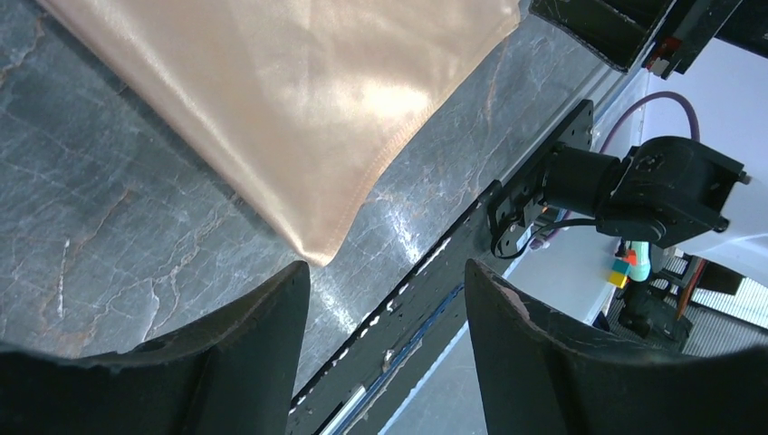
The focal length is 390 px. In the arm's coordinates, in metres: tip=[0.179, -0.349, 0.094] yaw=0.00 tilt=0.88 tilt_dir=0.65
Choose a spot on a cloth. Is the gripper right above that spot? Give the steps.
Cloth: pixel (297, 85)
Spot straight below the gripper: (276, 211)
Error right in the image ≈ 0.017 m
Error up in the image ≈ 0.061 m
Image right, in the arm's axes = (cos(yaw), sin(yaw)) = (cos(0.00), sin(0.00)) = (1.000, 0.000)
Image up, in the arm's axes = (-sin(yaw), cos(yaw)) = (0.000, 1.000)
Move = error right * image right + error up * image up = 0.017 * (1.000, 0.000) + 0.061 * (0.000, 1.000) = (0.017, 0.061) m
Goal = tip + move = (0.179, -0.349) + (0.017, 0.061) = (0.196, -0.288) m
Length of the move = sqrt(0.017^2 + 0.061^2) = 0.063 m
Lined up (within 0.02 m)? 0.063 >= 0.02, so no
